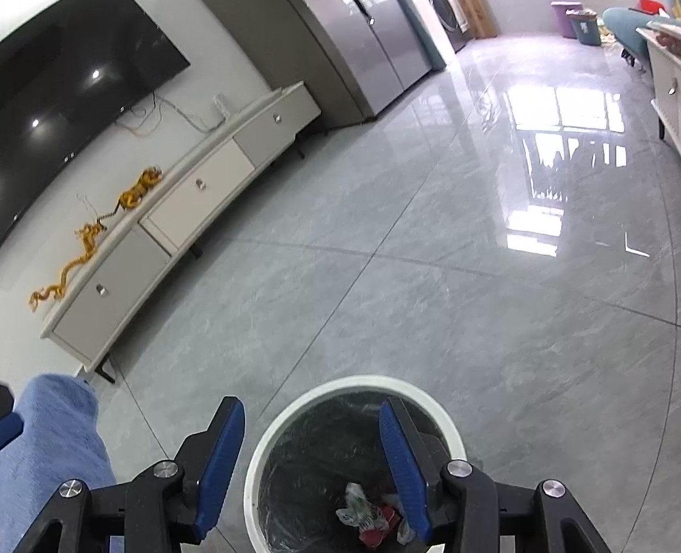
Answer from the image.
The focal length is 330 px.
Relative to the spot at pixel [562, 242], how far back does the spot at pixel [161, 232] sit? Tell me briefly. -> I'd say 61.0 cm.
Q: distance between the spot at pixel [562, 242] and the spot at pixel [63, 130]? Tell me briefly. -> Straight line: 188.7 cm.
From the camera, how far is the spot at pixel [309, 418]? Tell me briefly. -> That's 37.7 cm.
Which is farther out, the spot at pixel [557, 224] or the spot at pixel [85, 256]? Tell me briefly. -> The spot at pixel [85, 256] is the farther one.
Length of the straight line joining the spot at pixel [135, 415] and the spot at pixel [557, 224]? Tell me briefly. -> I'd say 142.6 cm.
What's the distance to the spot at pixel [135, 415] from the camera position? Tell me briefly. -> Close to 93.1 cm.
